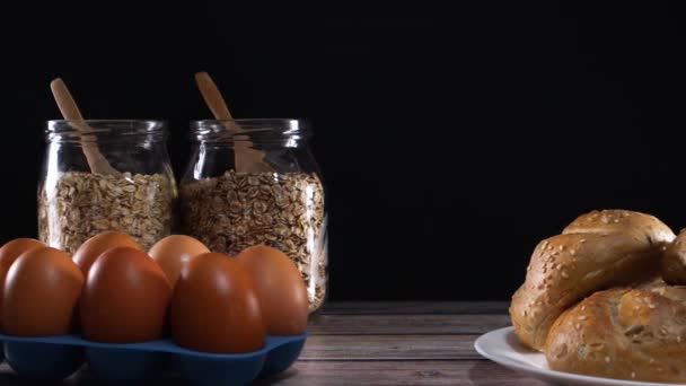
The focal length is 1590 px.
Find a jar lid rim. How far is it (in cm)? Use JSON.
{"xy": [252, 126], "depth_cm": 101.7}
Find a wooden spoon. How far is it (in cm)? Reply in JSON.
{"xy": [223, 114], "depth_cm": 103.8}
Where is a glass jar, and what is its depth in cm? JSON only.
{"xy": [258, 194], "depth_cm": 100.4}
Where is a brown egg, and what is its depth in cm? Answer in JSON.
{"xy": [217, 307], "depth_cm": 79.7}
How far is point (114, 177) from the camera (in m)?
1.002
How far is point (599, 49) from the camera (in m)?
1.177
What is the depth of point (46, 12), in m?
1.173
